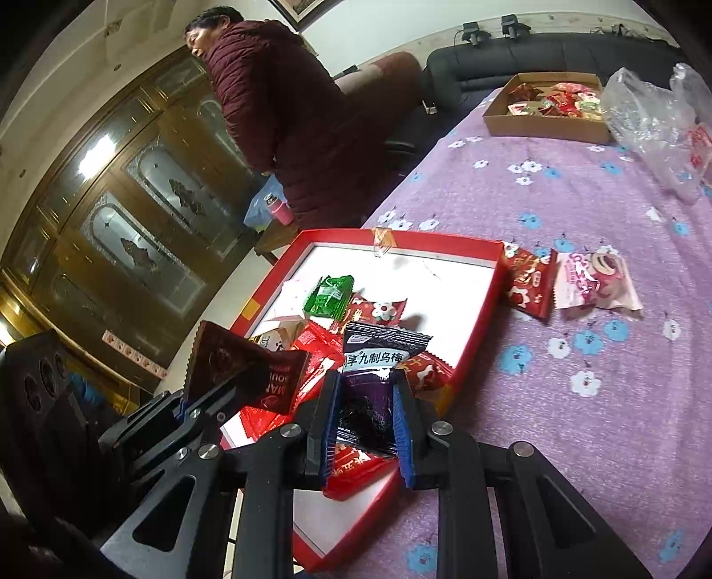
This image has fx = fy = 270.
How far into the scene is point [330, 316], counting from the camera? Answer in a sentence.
Point [330, 316] lies at roughly 252 mm from the camera.
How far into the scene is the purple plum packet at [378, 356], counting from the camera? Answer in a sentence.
The purple plum packet at [378, 356] lies at roughly 116 mm from the camera.
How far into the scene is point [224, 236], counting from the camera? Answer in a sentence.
Point [224, 236] lies at roughly 2689 mm from the camera.
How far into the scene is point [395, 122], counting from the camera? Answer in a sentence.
Point [395, 122] lies at roughly 1261 mm from the camera.
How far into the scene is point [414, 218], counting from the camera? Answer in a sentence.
Point [414, 218] lies at roughly 295 mm from the camera.
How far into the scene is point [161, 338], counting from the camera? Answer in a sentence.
Point [161, 338] lies at roughly 2444 mm from the camera.
